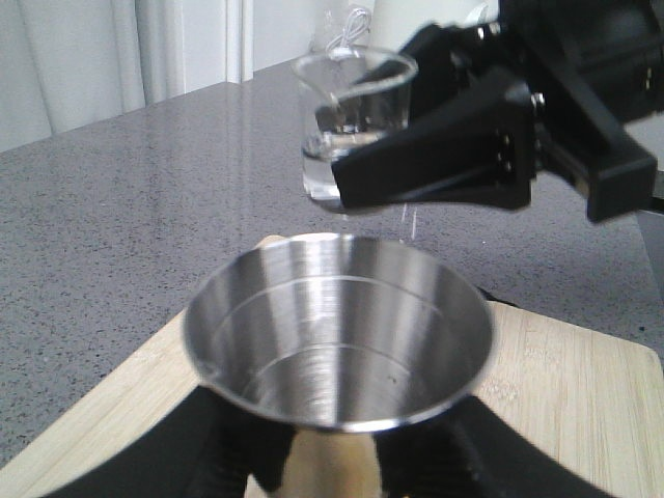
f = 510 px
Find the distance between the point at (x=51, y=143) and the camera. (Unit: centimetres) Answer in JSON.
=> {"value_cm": 56.8}
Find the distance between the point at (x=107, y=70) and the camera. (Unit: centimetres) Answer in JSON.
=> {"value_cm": 64.0}
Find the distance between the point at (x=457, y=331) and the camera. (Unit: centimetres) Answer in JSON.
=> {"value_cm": 11.2}
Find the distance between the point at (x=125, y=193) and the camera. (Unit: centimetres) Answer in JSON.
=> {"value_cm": 48.3}
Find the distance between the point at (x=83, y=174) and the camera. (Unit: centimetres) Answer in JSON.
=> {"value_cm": 50.7}
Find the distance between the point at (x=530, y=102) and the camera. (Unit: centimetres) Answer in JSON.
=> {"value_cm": 17.0}
